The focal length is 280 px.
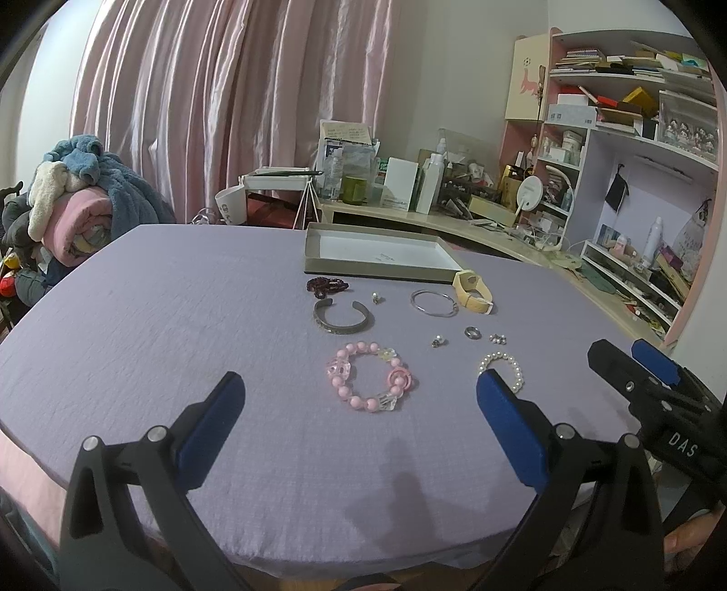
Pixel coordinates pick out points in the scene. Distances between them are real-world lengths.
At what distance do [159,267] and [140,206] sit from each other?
736 mm

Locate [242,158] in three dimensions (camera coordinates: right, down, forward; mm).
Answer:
(-521, -603, 1029)

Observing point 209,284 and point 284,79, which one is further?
point 284,79

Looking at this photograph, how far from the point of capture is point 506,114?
109.9 centimetres

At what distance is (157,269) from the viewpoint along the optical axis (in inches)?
14.48

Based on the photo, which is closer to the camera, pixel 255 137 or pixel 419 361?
pixel 419 361

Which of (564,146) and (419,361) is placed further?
(564,146)

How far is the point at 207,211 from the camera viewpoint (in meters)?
1.022

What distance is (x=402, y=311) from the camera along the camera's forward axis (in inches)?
14.69

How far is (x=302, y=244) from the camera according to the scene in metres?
0.524

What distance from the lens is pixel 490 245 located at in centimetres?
86.2

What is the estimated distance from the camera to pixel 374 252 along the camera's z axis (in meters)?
0.535

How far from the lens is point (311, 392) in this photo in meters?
0.234

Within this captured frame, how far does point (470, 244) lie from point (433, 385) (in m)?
0.808

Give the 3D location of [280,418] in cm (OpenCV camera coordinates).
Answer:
(-6.6, 9.7, 20.5)

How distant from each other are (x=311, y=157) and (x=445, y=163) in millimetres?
594

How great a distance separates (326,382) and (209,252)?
351 mm

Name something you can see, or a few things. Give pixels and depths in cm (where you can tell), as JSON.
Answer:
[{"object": "shallow grey tray", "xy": [313, 261], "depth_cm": 41.4}, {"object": "thin silver bangle", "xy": [433, 302]}, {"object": "cream watch", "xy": [472, 297]}, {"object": "ring", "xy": [472, 333]}, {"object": "pink bead bracelet", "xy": [369, 383]}, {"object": "dark metal cuff", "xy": [341, 318], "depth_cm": 33.8}]
